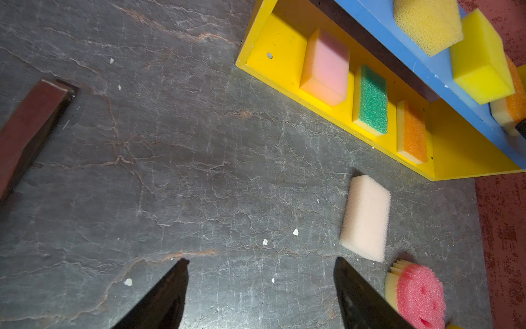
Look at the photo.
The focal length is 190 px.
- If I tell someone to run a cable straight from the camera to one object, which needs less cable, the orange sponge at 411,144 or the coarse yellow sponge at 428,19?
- The coarse yellow sponge.
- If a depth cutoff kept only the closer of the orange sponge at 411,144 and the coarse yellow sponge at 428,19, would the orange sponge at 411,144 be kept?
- No.
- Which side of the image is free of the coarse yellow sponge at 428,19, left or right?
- Left.
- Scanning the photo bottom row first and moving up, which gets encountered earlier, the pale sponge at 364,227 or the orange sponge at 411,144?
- The pale sponge.
